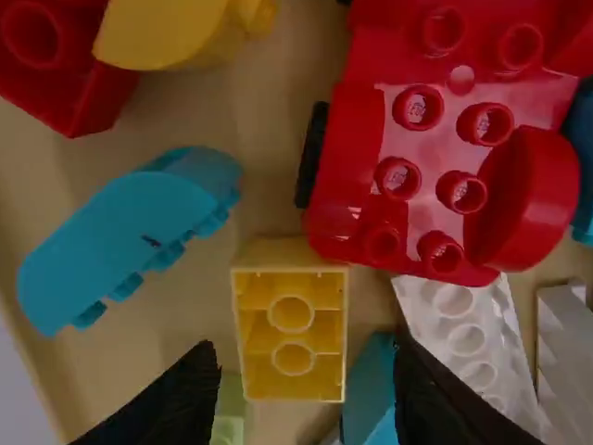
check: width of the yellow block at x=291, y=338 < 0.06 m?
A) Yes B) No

A) Yes

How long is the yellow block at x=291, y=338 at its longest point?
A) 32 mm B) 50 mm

B) 50 mm

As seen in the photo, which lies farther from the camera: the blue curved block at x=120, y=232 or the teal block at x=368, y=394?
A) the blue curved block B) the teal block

B) the teal block

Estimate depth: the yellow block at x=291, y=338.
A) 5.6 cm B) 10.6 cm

B) 10.6 cm

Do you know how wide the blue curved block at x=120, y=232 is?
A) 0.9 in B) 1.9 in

A) 0.9 in

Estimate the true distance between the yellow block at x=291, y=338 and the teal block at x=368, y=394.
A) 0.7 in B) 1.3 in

B) 1.3 in

